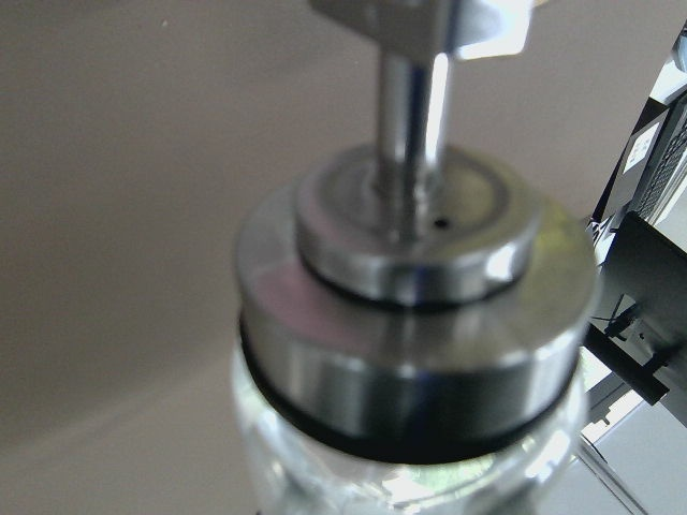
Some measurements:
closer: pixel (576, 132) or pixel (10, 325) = pixel (10, 325)
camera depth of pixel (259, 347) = 213 mm
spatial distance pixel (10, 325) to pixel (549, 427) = 316 mm
